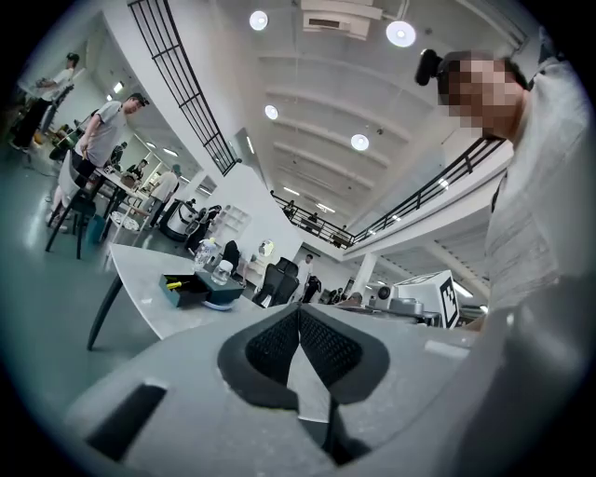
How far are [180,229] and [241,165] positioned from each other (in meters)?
3.260

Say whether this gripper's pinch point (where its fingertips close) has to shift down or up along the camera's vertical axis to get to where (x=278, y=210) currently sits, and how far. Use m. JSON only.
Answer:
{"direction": "up", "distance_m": 0.855}

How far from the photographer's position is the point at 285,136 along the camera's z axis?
5601 millimetres

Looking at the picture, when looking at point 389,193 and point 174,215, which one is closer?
point 174,215

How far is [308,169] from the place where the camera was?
657.1 centimetres

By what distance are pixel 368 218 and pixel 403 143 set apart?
11.510ft

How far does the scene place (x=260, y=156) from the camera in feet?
20.266

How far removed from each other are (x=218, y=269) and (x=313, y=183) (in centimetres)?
740.3

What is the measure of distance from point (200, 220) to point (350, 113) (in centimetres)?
571.2

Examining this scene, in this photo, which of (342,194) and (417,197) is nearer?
(417,197)

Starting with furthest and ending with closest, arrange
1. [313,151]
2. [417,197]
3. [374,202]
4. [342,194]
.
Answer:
[342,194] → [313,151] → [374,202] → [417,197]

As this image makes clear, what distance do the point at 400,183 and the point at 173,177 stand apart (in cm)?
620.8

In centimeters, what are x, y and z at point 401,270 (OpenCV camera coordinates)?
(312.9, 109.8, 363.1)

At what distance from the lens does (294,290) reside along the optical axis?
1.669 metres

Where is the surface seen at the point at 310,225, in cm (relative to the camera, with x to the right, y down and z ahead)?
(52.5, -36.8, 599.6)

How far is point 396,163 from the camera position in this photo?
4.019 metres

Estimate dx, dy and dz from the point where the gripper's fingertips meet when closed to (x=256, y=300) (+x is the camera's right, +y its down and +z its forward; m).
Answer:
(-0.573, 0.842, 1.651)

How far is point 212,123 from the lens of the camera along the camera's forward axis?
3315 mm

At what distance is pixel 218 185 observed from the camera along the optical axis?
15.366 ft

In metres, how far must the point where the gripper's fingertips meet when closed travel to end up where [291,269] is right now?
1.692

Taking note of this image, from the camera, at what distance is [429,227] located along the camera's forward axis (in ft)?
5.182

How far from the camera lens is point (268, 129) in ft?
17.836

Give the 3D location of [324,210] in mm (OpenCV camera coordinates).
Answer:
(1452, -1354, 7654)

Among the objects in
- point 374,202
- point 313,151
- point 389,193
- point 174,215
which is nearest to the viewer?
point 174,215

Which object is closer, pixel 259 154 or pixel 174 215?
pixel 174 215

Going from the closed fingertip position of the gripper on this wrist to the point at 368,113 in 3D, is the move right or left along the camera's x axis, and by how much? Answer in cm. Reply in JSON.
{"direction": "right", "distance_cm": 215.9}

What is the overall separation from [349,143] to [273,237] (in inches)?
172.80
